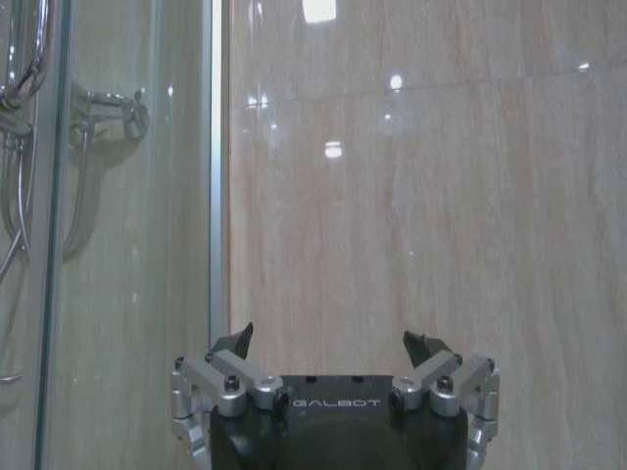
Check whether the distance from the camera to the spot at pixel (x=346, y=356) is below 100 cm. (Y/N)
Y
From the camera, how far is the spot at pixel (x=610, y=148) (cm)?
63.3 cm
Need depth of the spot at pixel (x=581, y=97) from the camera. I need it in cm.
65.0 cm
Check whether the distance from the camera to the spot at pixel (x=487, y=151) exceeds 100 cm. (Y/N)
N
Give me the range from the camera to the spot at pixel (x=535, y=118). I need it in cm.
65.7 cm
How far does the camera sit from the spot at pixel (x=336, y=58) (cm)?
73.5 cm
